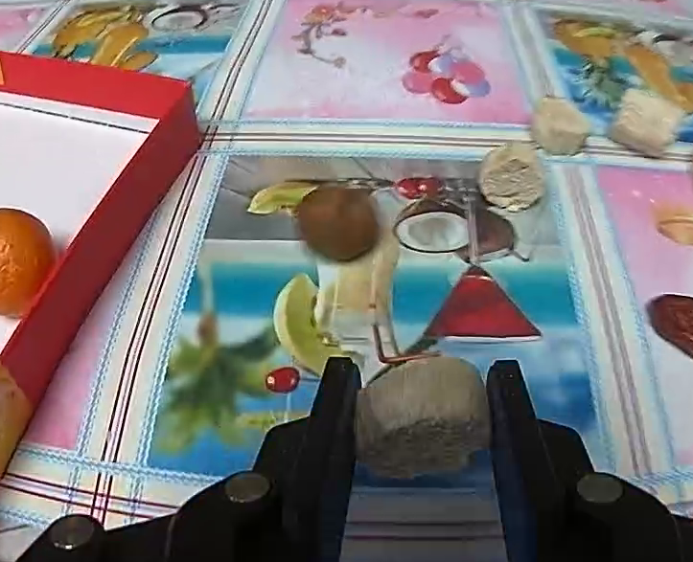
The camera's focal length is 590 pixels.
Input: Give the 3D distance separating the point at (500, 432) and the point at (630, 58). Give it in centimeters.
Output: 25.3 centimeters.
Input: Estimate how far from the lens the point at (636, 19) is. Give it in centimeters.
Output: 30.0 centimeters.
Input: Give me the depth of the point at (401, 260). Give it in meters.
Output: 0.185 meters.
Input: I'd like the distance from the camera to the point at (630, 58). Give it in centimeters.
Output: 26.8 centimeters.
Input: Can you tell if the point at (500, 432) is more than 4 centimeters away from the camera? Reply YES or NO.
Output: YES.
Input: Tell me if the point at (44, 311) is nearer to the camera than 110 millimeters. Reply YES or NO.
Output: NO.
